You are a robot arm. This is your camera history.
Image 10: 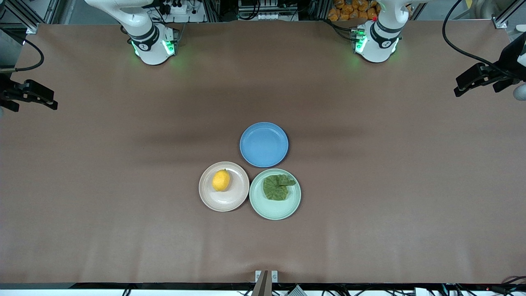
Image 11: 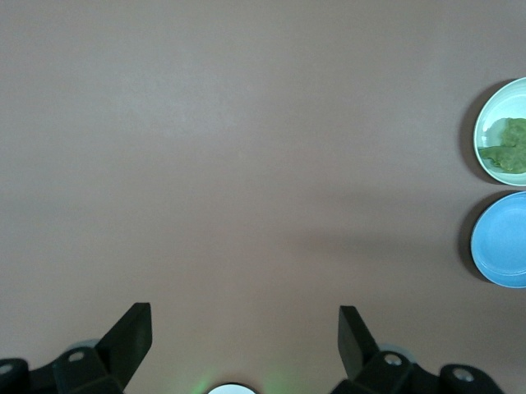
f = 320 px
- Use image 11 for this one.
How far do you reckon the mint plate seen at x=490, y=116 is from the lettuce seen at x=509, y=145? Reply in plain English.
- The Euclidean distance from the mint plate seen at x=490, y=116 to the lettuce seen at x=509, y=145 measures 3 inches.
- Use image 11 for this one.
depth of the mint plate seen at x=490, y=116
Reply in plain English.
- The camera's distance to the mint plate seen at x=490, y=116 comes out to 23 inches.
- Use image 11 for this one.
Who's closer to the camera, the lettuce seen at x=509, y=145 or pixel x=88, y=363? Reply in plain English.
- In the comparison between the lettuce seen at x=509, y=145 and pixel x=88, y=363, the closer to the camera is pixel x=88, y=363.
